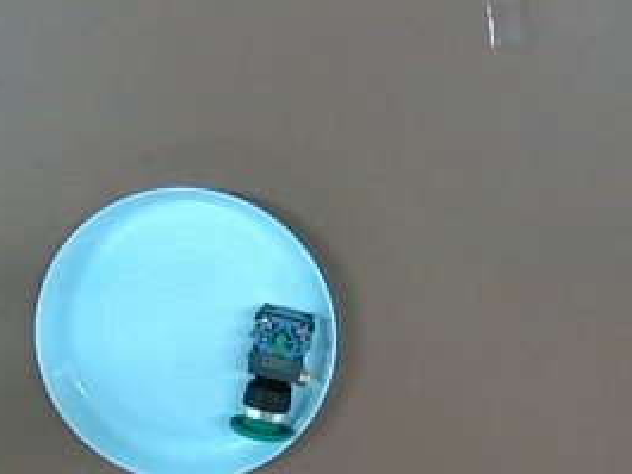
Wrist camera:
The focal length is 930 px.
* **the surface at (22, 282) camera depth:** 0.594 metres
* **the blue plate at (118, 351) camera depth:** 0.594 metres
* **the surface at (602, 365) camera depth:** 0.572 metres
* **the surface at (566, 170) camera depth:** 0.558 metres
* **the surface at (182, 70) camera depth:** 0.569 metres
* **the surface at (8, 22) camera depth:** 0.574 metres
